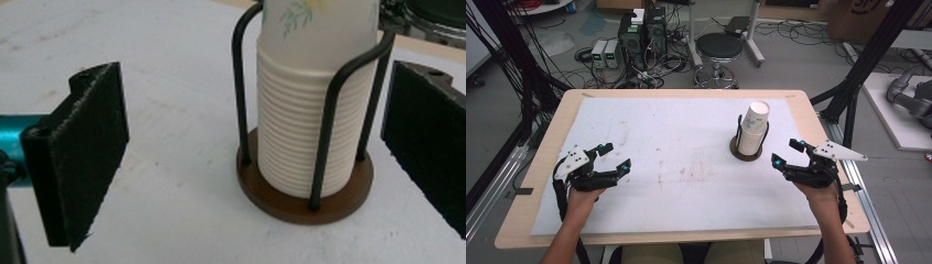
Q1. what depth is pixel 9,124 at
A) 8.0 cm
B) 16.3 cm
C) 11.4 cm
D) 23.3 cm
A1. A)

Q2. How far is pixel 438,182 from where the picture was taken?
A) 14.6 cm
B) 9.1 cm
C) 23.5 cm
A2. B)

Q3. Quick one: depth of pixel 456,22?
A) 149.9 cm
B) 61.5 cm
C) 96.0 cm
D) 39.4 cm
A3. C)

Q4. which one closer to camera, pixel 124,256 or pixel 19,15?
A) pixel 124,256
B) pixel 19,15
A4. A)

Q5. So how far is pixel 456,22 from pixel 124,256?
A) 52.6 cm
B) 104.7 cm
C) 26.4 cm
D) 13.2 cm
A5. B)

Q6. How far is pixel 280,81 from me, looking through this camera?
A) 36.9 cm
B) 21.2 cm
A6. B)

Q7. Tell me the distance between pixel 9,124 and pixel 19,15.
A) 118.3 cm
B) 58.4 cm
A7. B)

